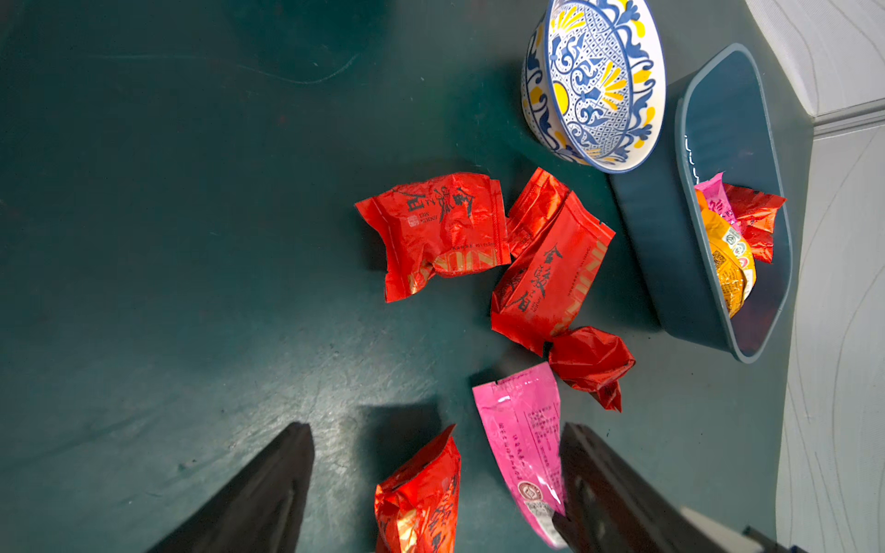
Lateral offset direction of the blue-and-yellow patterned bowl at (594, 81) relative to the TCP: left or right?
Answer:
right
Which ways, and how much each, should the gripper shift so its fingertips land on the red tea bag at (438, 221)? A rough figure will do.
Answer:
0.00 m left, 0.03 m up, 0.10 m forward
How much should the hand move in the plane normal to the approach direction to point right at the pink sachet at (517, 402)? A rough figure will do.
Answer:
0.05 m right, 0.08 m down
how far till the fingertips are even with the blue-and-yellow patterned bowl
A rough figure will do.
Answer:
0.21 m
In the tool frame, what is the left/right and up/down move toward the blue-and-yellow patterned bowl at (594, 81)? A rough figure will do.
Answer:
0.12 m right, 0.10 m up
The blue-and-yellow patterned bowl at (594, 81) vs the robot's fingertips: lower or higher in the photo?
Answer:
higher
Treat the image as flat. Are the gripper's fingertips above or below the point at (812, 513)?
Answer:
above
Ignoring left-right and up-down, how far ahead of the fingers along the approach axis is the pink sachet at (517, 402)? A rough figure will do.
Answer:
0.08 m
